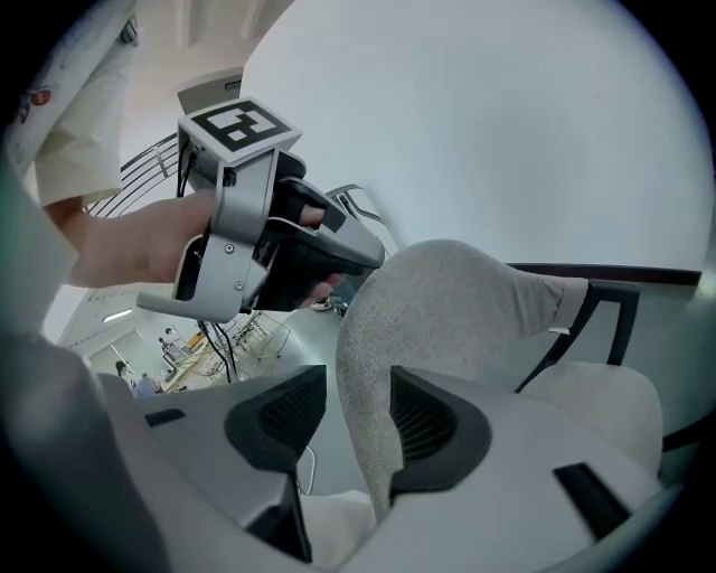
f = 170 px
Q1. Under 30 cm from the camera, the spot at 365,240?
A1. yes

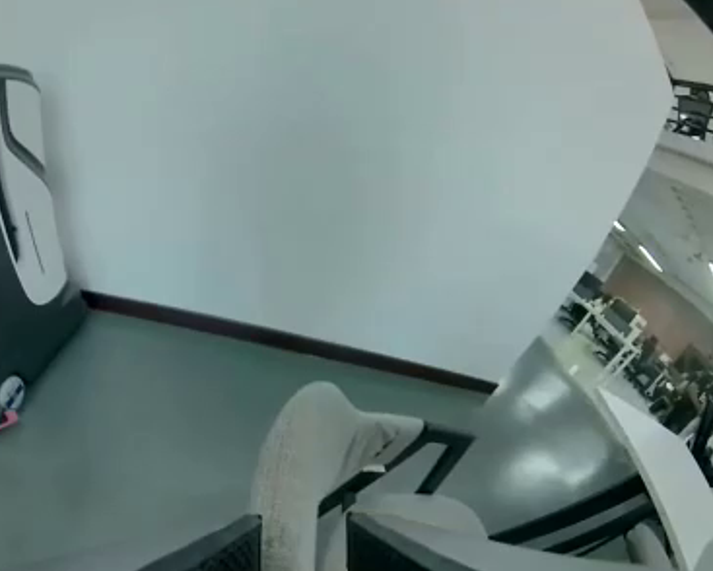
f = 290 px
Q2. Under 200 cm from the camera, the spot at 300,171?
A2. yes

